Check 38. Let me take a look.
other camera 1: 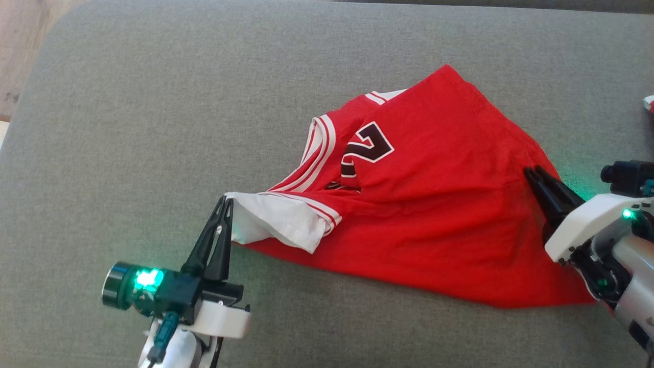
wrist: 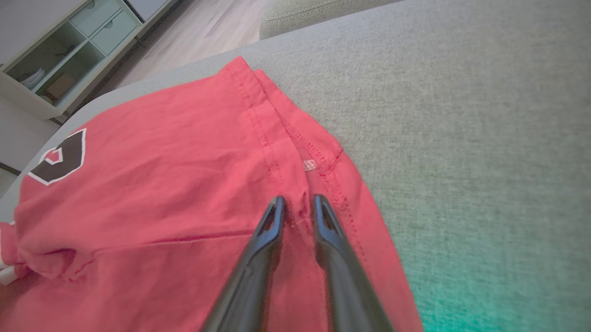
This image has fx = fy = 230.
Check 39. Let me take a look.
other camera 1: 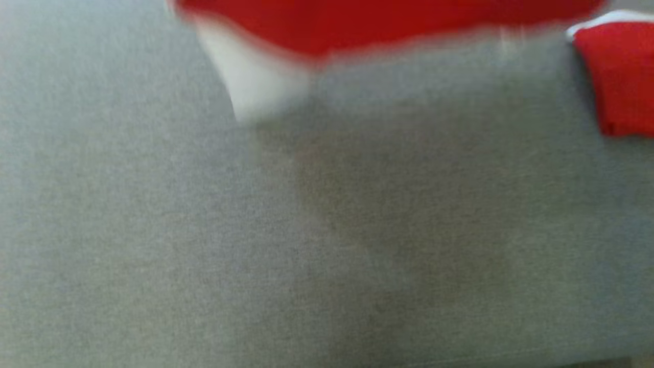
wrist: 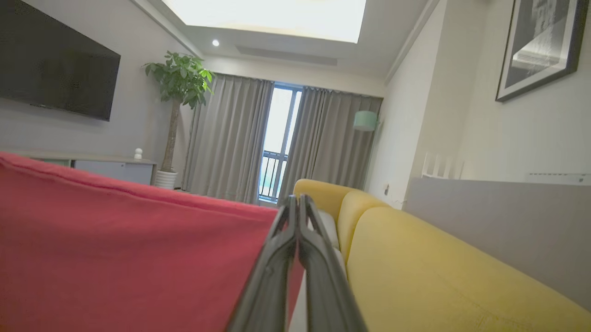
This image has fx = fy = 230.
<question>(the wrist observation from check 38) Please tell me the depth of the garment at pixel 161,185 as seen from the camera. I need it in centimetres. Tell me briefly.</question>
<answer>11.1 cm from the camera.</answer>
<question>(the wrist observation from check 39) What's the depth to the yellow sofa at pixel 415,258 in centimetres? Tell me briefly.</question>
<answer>56.2 cm or so.</answer>
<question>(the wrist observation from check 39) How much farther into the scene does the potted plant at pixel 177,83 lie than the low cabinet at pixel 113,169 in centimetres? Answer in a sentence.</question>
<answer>The potted plant at pixel 177,83 sits 66.9 cm further back.</answer>
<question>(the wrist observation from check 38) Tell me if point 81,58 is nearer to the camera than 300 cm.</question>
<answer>yes</answer>
